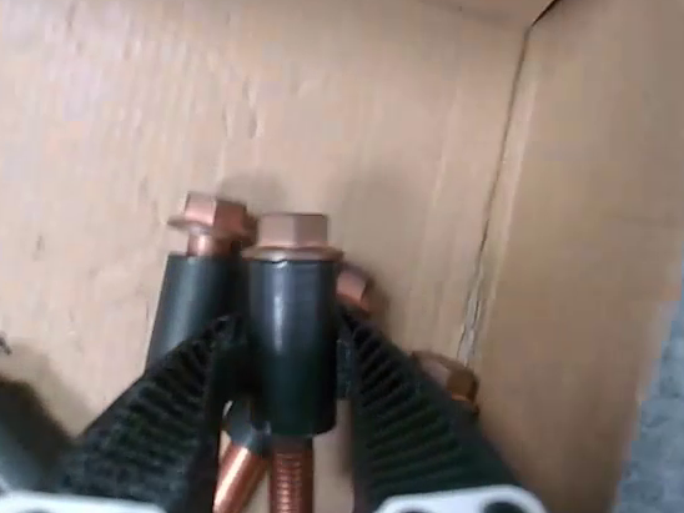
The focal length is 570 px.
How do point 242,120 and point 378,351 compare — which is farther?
point 242,120

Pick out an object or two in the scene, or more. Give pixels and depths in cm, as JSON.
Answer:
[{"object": "cardboard box", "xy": [74, 100], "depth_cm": 14.0}]

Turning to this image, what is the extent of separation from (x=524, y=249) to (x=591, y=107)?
3.1cm

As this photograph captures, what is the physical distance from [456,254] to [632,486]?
7.2 cm

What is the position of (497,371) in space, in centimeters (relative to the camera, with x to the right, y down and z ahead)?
(3.4, 2.5, 12.8)

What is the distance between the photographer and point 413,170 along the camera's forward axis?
0.141 metres

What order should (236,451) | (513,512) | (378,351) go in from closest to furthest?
(513,512) < (378,351) < (236,451)

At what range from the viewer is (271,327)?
4.55 inches

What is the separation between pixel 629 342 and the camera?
0.088 metres

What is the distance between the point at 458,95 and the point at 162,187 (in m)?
0.077

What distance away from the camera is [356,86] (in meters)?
0.140

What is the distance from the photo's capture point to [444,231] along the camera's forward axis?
0.465ft

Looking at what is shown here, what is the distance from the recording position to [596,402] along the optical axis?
9.3cm

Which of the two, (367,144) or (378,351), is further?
(367,144)

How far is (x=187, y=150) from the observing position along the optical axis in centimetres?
14.0

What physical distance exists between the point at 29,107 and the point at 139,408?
0.088 metres

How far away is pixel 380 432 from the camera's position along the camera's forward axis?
0.317 ft

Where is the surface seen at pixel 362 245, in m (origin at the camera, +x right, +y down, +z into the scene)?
(0.005, -0.003, 0.142)
